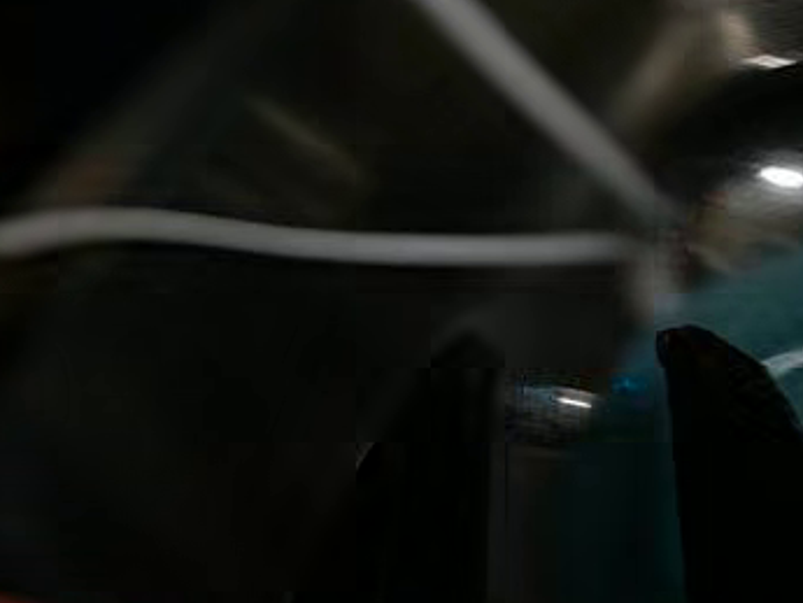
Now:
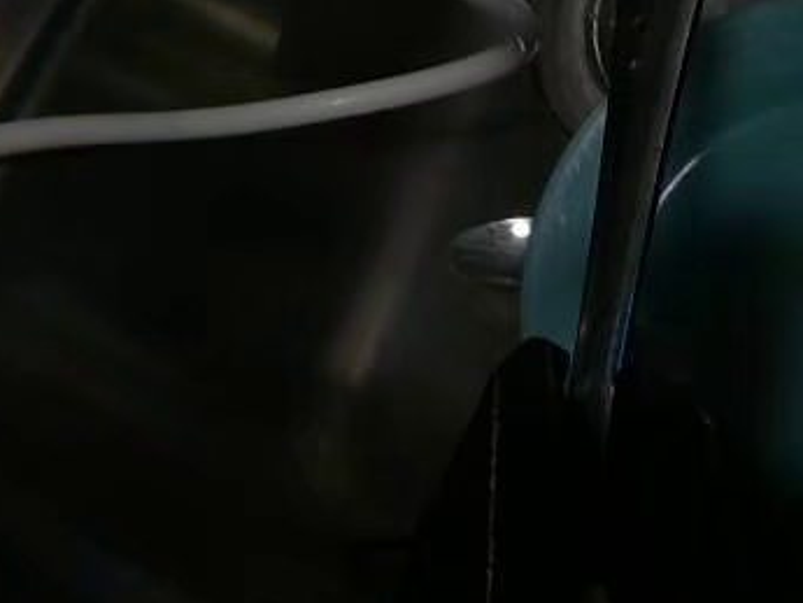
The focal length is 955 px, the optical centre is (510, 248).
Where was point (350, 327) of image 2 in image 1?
hidden
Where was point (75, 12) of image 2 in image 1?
[208, 119]
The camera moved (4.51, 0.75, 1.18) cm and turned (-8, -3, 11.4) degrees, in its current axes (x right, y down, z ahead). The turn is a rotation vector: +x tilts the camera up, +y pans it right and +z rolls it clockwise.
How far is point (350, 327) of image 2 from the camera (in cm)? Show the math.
Same point in image 1: hidden, so can't triangulate
Estimated depth ≈ 39.1 cm
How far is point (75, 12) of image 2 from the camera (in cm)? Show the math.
Same point in image 1: (208, 119)
Lens distortion: small
Without the rotation = (208, 119) rotated by (8, 3, -11.4) degrees = (222, 43)
Shift in x = 222 − 75 = 147 px
Pixels from centre = 222 − 510 = -288 px
Depth = (focal length × move right − pixels from centre × move ahead) ÷ shift = (955 × 4.51 − (-288) × 1.18) ÷ 147 = (4307.05 − (-339.84)) ÷ 147 = 4646.89 ÷ 147 = 31.6 cm
